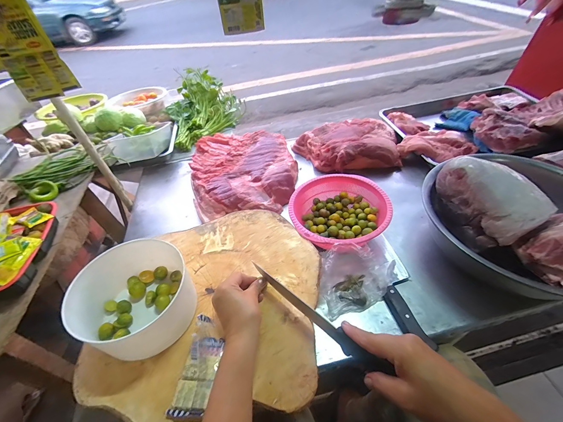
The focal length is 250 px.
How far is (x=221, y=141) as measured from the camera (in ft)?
2.92

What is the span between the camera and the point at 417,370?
25.9 centimetres

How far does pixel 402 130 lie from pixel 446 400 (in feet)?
2.84

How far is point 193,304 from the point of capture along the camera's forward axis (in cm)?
44.0

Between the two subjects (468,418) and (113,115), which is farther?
(113,115)

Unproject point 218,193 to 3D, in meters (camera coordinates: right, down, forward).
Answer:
(-0.177, -0.049, 0.711)

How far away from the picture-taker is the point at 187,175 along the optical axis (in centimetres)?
87.3

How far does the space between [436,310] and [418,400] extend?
1.049ft

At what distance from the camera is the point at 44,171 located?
0.65 meters

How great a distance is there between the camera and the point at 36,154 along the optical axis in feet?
2.63

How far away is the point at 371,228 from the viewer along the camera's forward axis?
0.62m

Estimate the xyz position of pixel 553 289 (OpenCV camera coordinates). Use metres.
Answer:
(0.433, 0.125, 0.404)

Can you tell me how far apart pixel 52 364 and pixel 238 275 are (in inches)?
22.23

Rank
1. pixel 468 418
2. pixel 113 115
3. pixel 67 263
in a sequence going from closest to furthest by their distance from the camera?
pixel 468 418 → pixel 67 263 → pixel 113 115

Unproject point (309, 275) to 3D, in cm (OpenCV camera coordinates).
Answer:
(5.4, 12.2, 48.1)

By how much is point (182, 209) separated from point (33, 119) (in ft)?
3.14

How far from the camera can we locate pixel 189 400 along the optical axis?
34.0 cm

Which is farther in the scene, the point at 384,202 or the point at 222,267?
the point at 384,202

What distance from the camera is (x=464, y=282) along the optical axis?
544mm

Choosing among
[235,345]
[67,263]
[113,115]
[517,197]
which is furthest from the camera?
[113,115]

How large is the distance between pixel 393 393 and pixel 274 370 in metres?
0.17

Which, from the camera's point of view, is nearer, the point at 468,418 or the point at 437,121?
the point at 468,418

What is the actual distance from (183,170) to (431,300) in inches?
32.65
